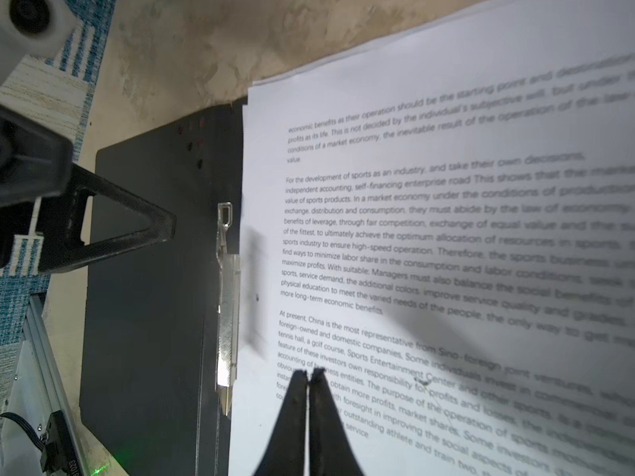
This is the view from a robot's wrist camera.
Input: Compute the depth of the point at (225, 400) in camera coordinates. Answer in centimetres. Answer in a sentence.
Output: It's about 18.4 cm away.
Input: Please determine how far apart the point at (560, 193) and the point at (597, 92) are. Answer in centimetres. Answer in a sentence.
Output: My estimate is 3.3 cm.
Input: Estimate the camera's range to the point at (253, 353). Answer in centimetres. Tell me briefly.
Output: 17.3 cm, roughly.
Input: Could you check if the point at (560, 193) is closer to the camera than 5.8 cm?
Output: no
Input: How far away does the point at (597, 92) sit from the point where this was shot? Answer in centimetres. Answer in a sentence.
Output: Its depth is about 9.4 cm.
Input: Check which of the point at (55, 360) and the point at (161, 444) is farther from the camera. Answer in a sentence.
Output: The more distant is the point at (55, 360).
